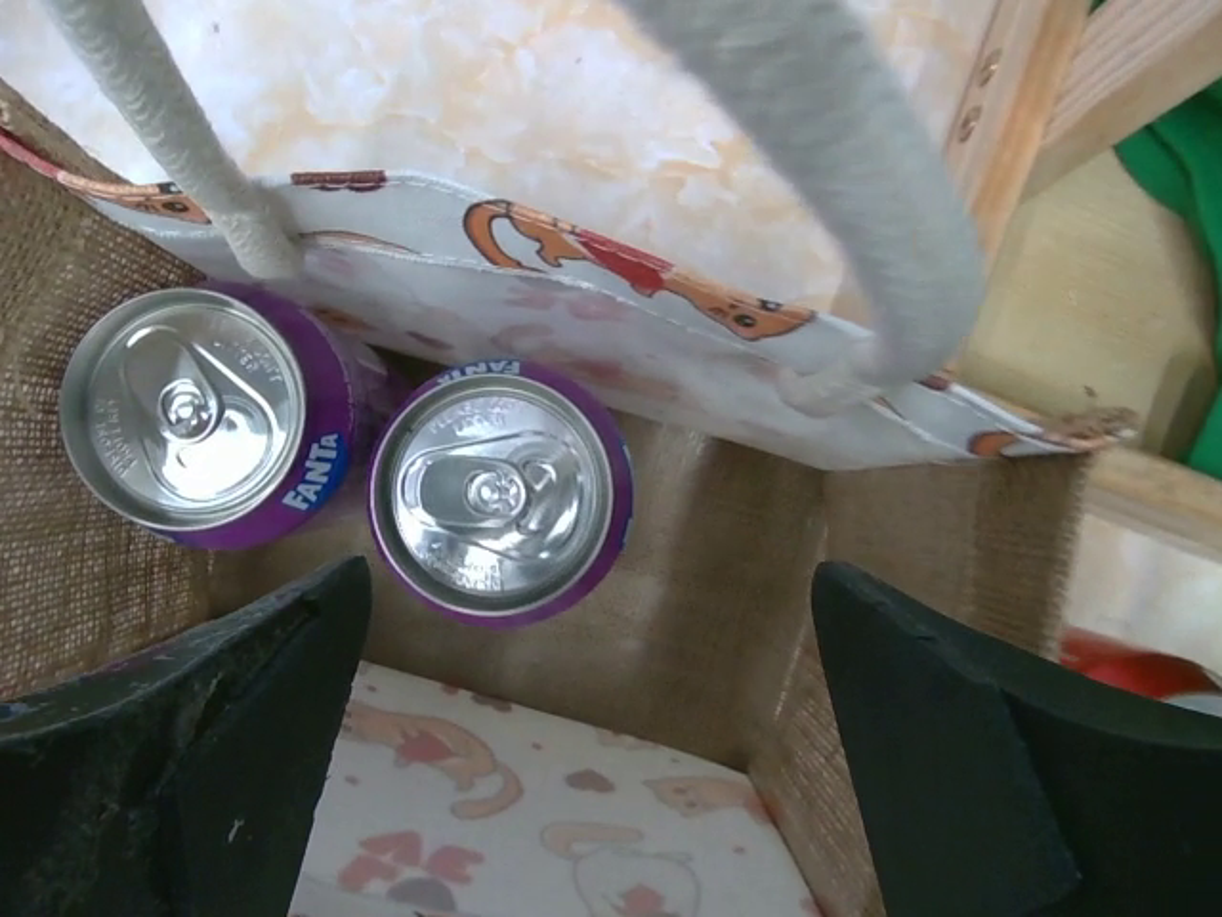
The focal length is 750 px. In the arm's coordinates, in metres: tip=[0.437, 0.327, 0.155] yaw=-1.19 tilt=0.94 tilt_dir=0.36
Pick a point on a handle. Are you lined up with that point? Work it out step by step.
Handle: at (210, 170)
Where the gripper would land if lowered vertically: (590, 560)
Gap right in the image: about -0.061 m
Gap up in the image: about 0.063 m
Image right, in the arm's axes = (cos(yaw), sin(yaw)) = (cos(-1.19), sin(-1.19)) = (0.372, -0.928)
Image up, in the arm's axes = (-sin(yaw), cos(yaw)) = (0.928, 0.372)
Move = gap right * image right + gap up * image up = -0.061 * (0.372, -0.928) + 0.063 * (0.928, 0.372) = (0.036, 0.080) m
Goal = tip + move = (0.437, 0.327) + (0.036, 0.080) = (0.473, 0.407) m
Length of the move = sqrt(0.036^2 + 0.080^2) = 0.088 m
Lined up (within 0.02 m)? 0.088 >= 0.02, so no
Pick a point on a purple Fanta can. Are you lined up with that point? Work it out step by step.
Purple Fanta can: at (503, 472)
Where the gripper would land if lowered vertically: (590, 560)
Gap right in the image: about -0.020 m
Gap up in the image: about 0.019 m
Image right, in the arm's axes = (cos(yaw), sin(yaw)) = (cos(-1.19), sin(-1.19)) = (0.372, -0.928)
Image up, in the arm's axes = (-sin(yaw), cos(yaw)) = (0.928, 0.372)
Move = gap right * image right + gap up * image up = -0.020 * (0.372, -0.928) + 0.019 * (0.928, 0.372) = (0.010, 0.026) m
Goal = tip + move = (0.437, 0.327) + (0.010, 0.026) = (0.447, 0.353) m
Length of the move = sqrt(0.010^2 + 0.026^2) = 0.028 m
Lined up (within 0.02 m)? 0.028 >= 0.02, so no
